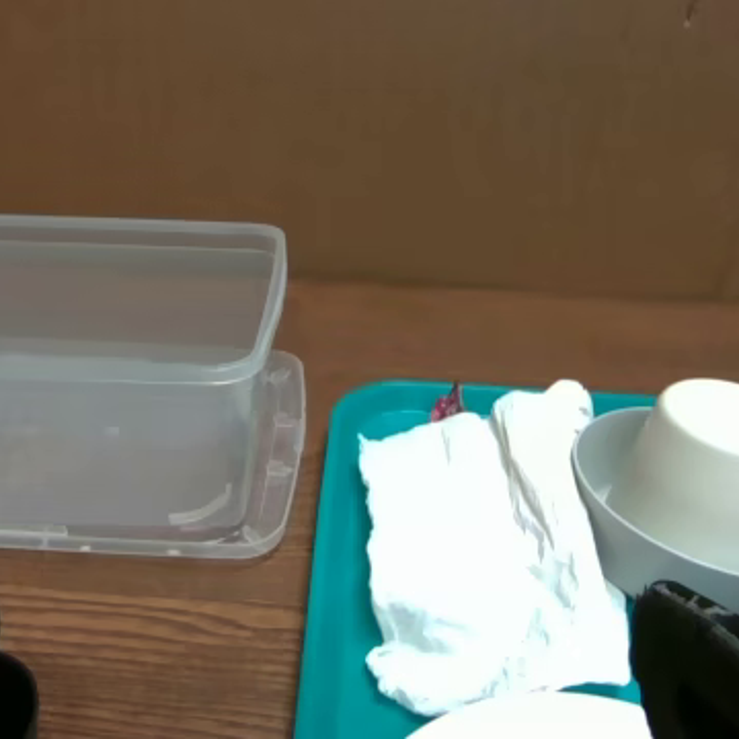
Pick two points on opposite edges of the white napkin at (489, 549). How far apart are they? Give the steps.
True size ≈ 10.0 cm
Opposite edges: (373, 568), (590, 533)
Size in pixels = √((590 - 373)² + (568 - 533)²) = 220 px
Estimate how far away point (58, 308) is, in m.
0.455
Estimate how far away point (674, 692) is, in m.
0.085
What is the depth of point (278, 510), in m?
0.341
